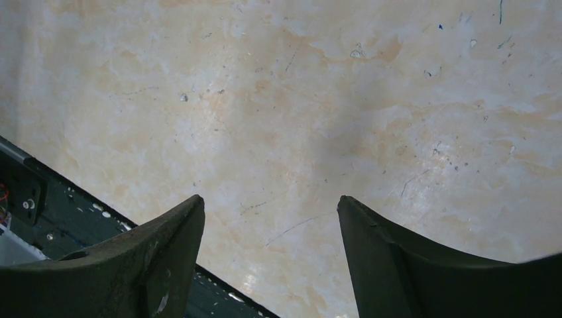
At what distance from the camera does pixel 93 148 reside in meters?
0.34

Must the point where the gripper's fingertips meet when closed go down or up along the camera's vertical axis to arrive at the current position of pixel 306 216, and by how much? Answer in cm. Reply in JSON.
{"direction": "down", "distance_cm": 3.2}

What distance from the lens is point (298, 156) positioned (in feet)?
0.87

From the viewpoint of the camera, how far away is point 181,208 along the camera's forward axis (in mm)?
121

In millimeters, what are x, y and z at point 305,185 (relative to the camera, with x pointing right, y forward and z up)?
(23, 268, -23)

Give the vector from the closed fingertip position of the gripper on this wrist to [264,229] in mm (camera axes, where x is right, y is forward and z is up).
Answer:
(-13, 140, -49)

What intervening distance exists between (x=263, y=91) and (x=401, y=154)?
0.13 meters

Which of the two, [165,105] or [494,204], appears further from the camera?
[165,105]

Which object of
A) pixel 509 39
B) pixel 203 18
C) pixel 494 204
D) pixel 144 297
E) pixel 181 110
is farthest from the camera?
pixel 181 110

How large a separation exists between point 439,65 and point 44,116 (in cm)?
44.0

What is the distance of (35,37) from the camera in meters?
0.34

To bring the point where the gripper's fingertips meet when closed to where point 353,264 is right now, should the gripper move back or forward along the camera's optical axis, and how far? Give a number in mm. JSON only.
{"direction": "back", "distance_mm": 27}

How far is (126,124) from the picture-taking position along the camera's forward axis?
1.044 feet

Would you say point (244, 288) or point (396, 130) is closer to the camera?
point (396, 130)

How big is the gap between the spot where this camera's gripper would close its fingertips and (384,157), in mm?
132

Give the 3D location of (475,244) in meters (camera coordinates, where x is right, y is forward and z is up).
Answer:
(0.159, 0.232, -0.068)

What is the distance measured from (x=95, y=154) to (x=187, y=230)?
0.950ft

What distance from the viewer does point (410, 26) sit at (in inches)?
8.61

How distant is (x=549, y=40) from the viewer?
19.6 cm

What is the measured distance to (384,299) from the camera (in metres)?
0.09

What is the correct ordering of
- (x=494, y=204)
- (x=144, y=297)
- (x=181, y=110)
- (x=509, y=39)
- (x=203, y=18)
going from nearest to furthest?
(x=144, y=297), (x=509, y=39), (x=494, y=204), (x=203, y=18), (x=181, y=110)

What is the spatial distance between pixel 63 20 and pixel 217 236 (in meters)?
0.30

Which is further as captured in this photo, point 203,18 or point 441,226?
point 203,18

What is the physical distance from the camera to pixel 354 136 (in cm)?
24.7

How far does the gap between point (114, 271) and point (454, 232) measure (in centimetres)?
25.2

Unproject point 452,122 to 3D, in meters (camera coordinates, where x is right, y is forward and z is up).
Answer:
(0.134, 0.222, 0.030)

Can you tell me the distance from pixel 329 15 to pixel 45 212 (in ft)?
1.41
